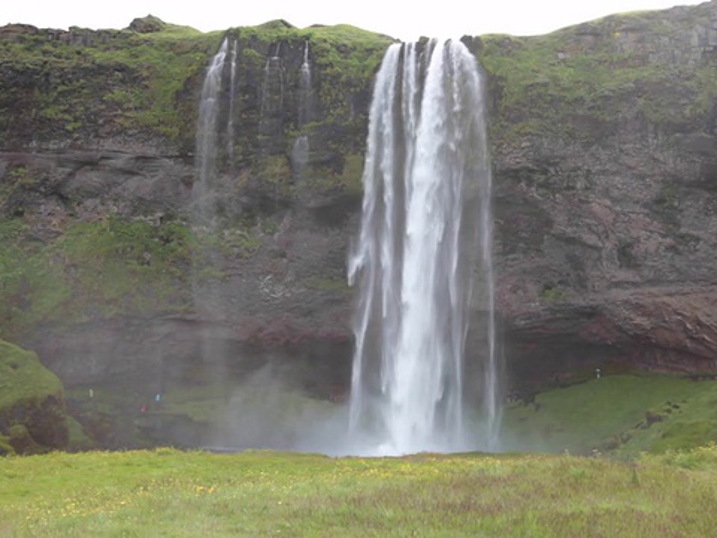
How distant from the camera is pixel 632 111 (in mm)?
55014

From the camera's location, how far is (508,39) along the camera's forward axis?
6219 cm

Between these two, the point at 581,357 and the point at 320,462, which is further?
the point at 581,357

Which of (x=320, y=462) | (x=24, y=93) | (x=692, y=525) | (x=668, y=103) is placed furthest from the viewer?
(x=24, y=93)

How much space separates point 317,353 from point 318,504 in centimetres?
4497

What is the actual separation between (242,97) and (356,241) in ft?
48.4

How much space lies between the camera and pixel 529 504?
1550cm

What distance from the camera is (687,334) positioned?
54.9 metres

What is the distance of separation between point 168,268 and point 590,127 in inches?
1313

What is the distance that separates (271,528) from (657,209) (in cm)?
4819

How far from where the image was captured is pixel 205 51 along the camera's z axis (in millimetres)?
66649

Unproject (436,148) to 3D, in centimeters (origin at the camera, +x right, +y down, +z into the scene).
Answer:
(584, -894, 5742)

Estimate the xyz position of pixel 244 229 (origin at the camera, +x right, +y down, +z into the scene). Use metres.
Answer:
(-8.97, -3.11, 60.87)

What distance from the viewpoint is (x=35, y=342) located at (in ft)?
185

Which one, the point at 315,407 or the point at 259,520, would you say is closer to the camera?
the point at 259,520

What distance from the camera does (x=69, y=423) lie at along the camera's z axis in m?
49.9

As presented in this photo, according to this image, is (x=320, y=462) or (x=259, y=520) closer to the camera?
(x=259, y=520)

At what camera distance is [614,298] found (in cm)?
5575

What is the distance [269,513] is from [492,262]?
4360 centimetres

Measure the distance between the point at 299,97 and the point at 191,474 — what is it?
39912mm

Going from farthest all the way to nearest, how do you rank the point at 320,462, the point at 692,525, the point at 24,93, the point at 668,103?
the point at 24,93 > the point at 668,103 > the point at 320,462 > the point at 692,525

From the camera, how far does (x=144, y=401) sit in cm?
5810

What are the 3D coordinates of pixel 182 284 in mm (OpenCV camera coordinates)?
(-13430, 1199, 59403)
